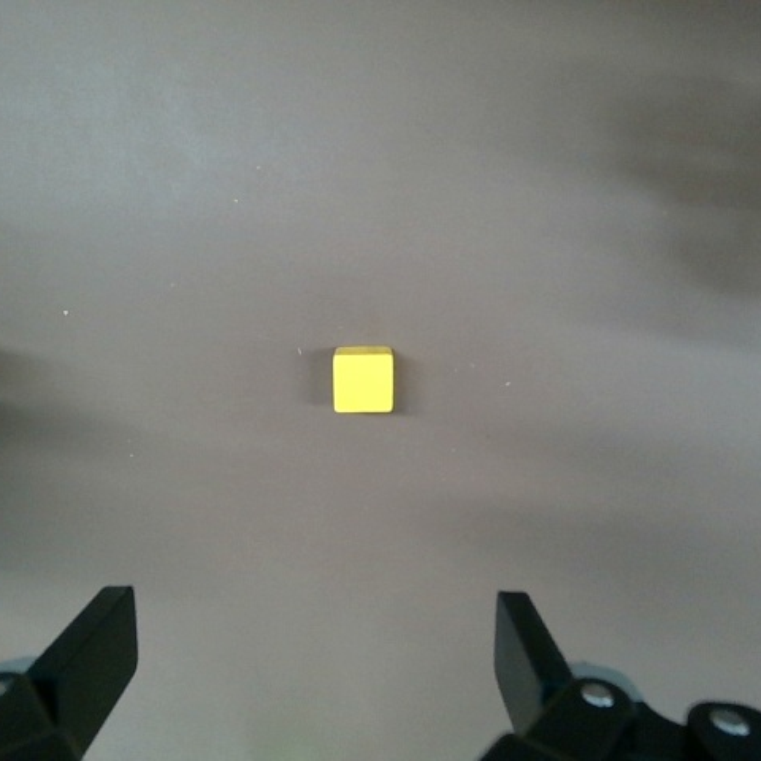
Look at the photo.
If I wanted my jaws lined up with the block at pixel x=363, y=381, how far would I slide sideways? right 1.5 centimeters
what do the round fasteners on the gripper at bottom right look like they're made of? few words Shiny metal
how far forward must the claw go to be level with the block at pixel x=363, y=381 35.7 centimeters
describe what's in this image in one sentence A small yellow cube sits on a plain grey surface, with two black gripper fingers visible at the bottom corners.
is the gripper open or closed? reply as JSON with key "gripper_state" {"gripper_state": "open"}
